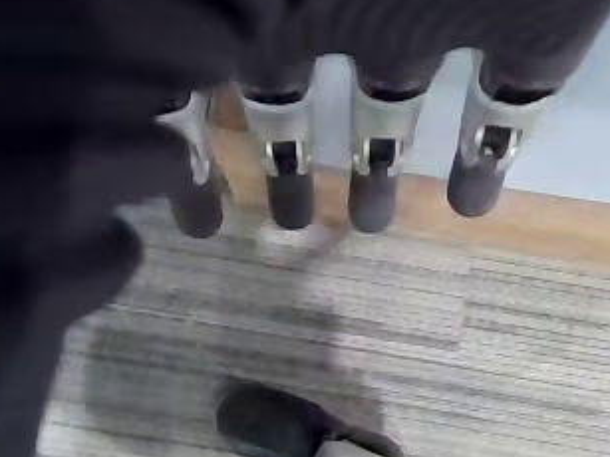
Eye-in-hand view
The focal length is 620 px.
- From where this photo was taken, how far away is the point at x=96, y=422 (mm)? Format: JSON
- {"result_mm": 557}
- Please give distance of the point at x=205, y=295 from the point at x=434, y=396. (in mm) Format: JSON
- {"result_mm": 229}
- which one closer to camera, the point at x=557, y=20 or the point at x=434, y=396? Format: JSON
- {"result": "point at x=557, y=20"}
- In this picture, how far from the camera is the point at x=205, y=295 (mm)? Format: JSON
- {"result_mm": 574}
